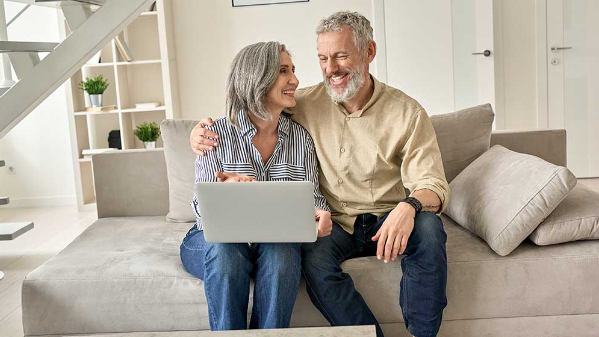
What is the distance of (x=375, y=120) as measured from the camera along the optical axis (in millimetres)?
2252

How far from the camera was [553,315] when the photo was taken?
2043 millimetres

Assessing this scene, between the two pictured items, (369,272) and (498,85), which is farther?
(498,85)

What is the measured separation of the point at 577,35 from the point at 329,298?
12.5ft

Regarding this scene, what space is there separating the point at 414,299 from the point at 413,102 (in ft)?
2.18

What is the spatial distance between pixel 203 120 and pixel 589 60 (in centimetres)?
366

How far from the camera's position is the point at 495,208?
6.98ft

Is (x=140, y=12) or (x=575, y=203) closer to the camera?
(x=575, y=203)

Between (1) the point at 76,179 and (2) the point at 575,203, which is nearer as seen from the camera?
(2) the point at 575,203

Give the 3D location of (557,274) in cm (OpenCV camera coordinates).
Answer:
(76, 31, 203)

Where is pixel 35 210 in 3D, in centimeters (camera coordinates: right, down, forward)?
(-200, 32, 527)

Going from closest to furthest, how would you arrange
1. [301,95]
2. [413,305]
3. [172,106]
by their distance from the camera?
[413,305] < [301,95] < [172,106]

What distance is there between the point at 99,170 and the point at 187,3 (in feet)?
9.08

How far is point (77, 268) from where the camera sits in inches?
86.6

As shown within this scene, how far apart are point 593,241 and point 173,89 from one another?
365cm

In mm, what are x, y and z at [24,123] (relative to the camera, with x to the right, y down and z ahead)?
(-2142, -350, 5393)

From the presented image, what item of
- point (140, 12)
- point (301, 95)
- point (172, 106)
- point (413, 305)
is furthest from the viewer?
point (172, 106)

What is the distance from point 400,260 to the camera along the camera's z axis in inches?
81.9

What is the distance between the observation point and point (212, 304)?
1967mm

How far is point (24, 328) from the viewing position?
218cm

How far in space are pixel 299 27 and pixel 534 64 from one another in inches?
69.9

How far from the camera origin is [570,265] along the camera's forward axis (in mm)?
2025

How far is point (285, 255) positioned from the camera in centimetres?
195
